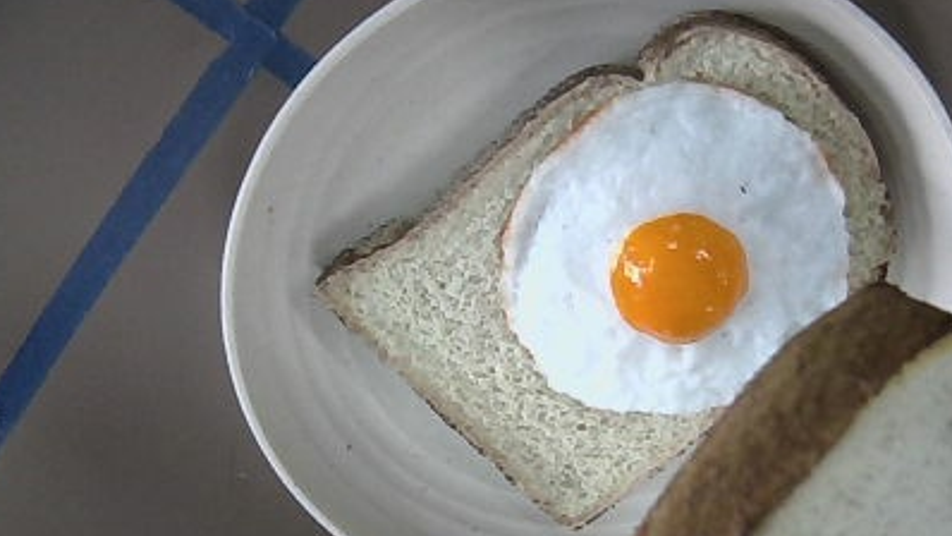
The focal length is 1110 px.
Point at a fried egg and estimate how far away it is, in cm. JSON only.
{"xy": [673, 242], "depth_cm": 27.5}
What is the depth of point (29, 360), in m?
0.312
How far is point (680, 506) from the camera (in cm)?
15.9
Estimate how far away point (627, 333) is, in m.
0.290
